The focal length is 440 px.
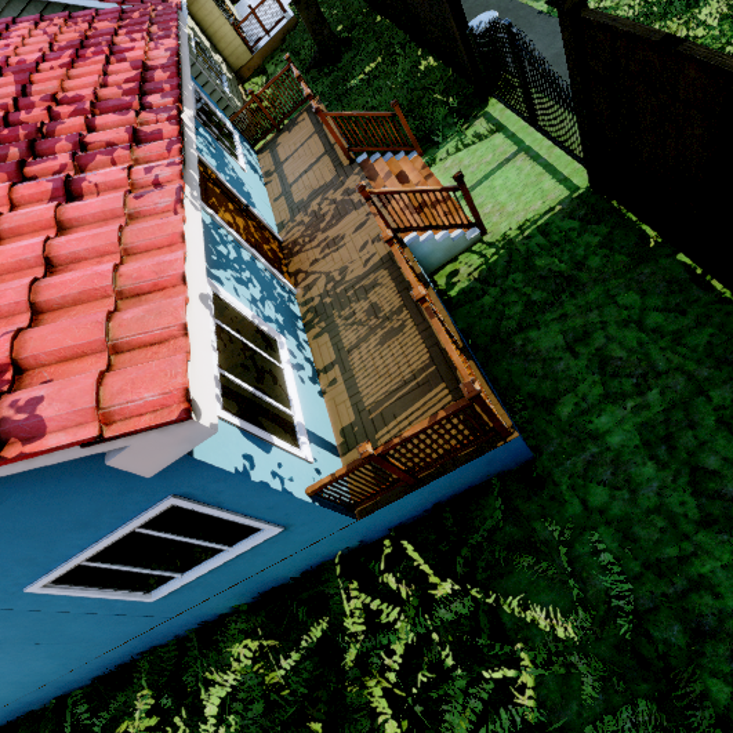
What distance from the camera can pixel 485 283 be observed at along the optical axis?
6573 millimetres

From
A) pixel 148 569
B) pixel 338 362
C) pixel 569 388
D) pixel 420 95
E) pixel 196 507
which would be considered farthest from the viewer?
pixel 420 95

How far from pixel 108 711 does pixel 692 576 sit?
8124mm

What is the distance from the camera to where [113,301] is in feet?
10.1

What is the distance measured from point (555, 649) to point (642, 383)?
2.85 m

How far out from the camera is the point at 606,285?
5.62 meters

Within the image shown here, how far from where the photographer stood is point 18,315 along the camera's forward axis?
3.00 metres

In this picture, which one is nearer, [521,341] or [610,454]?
[610,454]

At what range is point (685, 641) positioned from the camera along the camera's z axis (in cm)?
369

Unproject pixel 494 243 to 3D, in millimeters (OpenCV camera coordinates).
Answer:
(1948, -1854, 6847)

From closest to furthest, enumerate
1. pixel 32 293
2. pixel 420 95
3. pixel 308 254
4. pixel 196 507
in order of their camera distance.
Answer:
1. pixel 32 293
2. pixel 196 507
3. pixel 308 254
4. pixel 420 95

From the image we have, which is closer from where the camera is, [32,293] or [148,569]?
[32,293]

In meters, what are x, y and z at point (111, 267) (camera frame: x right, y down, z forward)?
(-1.85, -0.71, 3.19)

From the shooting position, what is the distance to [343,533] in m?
5.10

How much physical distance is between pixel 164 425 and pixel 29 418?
2.33ft

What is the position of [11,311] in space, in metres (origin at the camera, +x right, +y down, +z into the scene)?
(-2.43, -0.37, 3.00)

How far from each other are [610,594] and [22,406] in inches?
188

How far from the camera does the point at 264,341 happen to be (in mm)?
5507

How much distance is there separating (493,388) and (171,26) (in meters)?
8.27

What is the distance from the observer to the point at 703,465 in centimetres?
422

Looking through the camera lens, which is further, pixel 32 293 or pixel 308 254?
pixel 308 254

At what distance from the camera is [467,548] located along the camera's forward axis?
4825mm

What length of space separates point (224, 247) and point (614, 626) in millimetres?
6107
